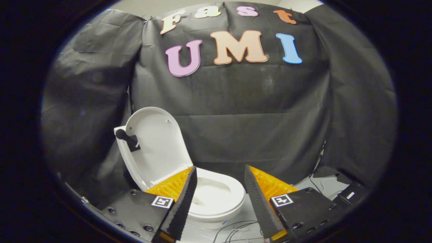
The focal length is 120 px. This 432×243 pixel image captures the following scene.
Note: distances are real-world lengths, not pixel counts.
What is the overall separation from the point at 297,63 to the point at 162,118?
0.94m

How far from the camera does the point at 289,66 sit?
0.62 metres

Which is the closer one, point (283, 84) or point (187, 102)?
point (283, 84)

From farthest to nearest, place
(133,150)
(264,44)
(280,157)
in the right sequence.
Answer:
(280,157)
(264,44)
(133,150)

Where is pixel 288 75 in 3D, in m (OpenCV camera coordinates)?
(0.472, -0.351, 0.644)

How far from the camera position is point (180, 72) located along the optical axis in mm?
782

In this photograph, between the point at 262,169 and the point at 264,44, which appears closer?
the point at 264,44

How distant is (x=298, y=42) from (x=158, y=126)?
1131 millimetres

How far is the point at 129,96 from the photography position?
0.82 metres

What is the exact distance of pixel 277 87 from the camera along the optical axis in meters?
0.68

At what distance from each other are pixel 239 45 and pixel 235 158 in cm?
88.7

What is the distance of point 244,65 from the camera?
681 millimetres

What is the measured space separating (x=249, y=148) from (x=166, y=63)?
3.151 feet

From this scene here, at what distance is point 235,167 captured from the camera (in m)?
0.85

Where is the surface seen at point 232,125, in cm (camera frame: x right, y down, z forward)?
(11.1, 3.1, 80.2)

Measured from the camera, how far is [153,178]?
1.601 feet

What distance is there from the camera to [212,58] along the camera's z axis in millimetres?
702

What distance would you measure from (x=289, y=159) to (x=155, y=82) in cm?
121.6

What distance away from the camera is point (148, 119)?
538 mm

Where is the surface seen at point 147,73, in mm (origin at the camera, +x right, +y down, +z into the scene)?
(-571, -445, 814)

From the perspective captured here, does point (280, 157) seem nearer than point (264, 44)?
No

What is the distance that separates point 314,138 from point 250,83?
66.1 cm

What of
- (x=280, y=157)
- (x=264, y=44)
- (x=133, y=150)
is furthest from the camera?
(x=280, y=157)
